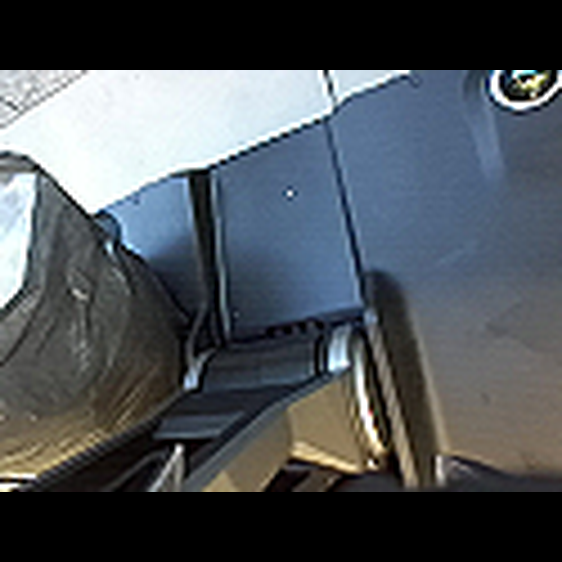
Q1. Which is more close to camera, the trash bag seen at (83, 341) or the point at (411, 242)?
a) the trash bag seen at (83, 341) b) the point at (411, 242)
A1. a

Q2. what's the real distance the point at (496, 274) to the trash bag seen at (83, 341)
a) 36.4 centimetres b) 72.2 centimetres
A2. a

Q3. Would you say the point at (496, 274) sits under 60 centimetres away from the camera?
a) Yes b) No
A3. a

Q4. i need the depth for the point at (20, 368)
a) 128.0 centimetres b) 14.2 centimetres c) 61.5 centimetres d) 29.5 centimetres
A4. d

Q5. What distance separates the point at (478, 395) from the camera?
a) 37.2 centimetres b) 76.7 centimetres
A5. a

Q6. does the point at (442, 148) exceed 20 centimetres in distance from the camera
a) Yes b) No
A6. a

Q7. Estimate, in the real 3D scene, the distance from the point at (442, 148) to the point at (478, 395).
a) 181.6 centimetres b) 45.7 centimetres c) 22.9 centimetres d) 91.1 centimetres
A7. c

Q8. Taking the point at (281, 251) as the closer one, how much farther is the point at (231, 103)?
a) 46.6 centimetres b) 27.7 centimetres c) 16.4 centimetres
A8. b

